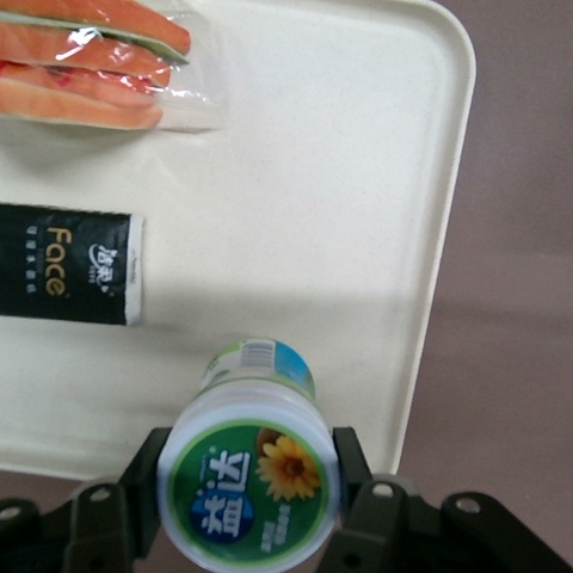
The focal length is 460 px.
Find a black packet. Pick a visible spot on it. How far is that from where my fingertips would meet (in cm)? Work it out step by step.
Where the fingertips would meet: at (256, 445), depth ≈ 15.5 cm
Black packet: at (61, 263), depth ≈ 21.2 cm
Forward = object depth − fingertip depth = 21.2 − 15.5 = 5.7 cm
Right of the fingertips ≈ -9.4 cm
Down from the fingertips ≈ -6.4 cm
Straight-line distance = √(forward² + right² + down²) = √(5.7² + (-9.4)² + (-6.4)²) = 12.7 cm
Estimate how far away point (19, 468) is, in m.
0.256
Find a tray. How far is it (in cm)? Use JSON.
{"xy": [377, 179], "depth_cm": 23.7}
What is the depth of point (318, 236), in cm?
24.1
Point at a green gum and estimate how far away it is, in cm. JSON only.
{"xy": [250, 481], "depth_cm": 13.1}
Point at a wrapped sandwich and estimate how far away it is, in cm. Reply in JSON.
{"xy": [66, 60], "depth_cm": 16.5}
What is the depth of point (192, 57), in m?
0.227
